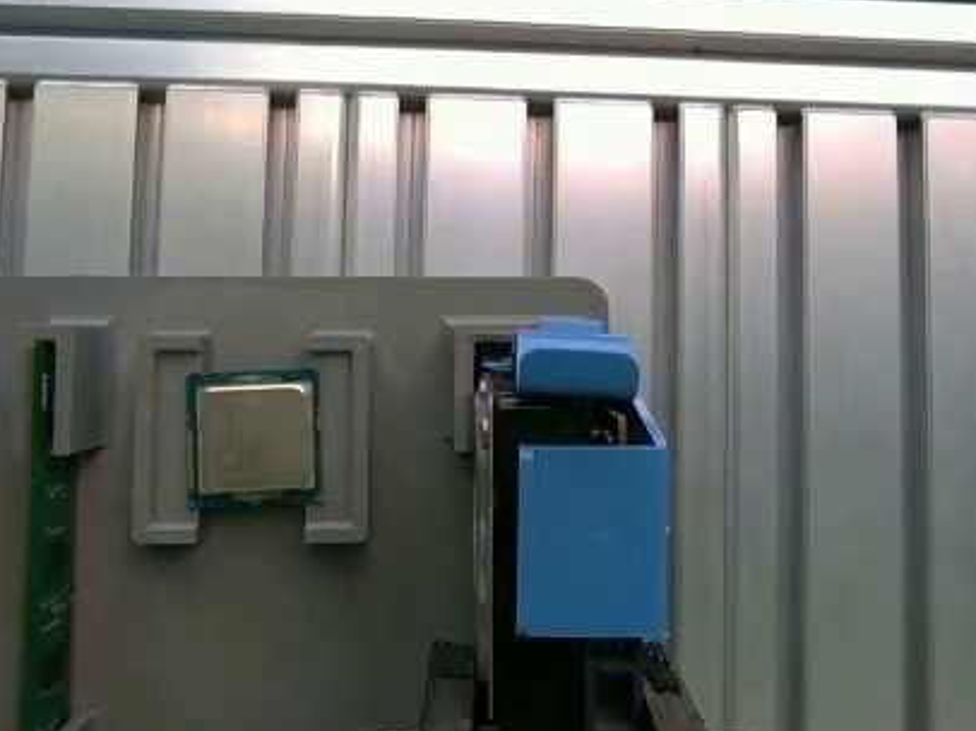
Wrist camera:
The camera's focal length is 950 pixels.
Query: To push the processor chip @ [256, 438] toward the blue bracket, should I put my hand on the right or left side of the processor chip @ [256, 438], as seen from the camera? Answer in JSON.
Result: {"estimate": "left"}
Query: What sign is the processor chip @ [256, 438]'s horizontal offset from centre if leftward counts as positive, positive or negative? Answer in JSON.
Result: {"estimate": "positive"}
Query: Would the processor chip @ [256, 438] take up less of the picture if it were relocated to the blue bracket's position? Answer in JSON.
Result: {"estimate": "no"}
